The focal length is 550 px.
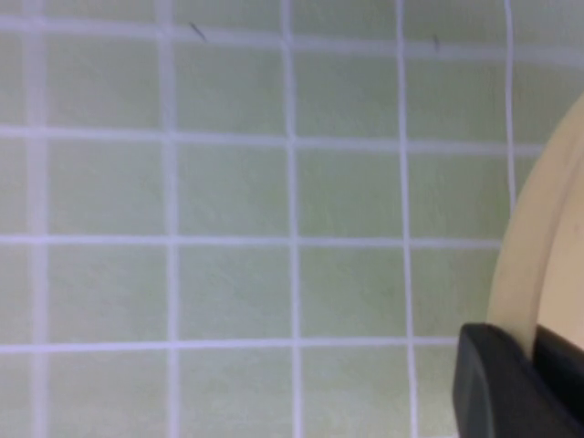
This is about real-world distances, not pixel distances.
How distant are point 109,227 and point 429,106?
162 millimetres

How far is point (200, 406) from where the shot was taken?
234mm

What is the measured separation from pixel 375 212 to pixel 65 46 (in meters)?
0.157

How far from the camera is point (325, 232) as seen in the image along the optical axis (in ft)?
0.841

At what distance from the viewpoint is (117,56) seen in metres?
0.247

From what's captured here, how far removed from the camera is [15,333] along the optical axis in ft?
0.735

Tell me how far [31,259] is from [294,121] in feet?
0.423

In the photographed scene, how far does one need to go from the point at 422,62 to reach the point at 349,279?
11.5cm

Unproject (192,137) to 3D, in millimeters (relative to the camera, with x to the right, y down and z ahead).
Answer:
(-43, -42, 250)

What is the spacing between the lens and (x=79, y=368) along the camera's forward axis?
0.227 metres

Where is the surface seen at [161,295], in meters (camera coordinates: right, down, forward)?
(-0.054, 0.027, 0.238)

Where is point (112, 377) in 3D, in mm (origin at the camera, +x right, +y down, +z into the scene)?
(-72, 60, 229)

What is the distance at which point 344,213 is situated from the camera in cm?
25.9

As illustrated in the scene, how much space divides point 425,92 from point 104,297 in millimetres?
179

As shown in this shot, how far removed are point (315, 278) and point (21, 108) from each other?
147 mm

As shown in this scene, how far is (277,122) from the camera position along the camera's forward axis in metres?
0.258

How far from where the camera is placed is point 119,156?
9.54 inches

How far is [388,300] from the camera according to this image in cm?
25.8
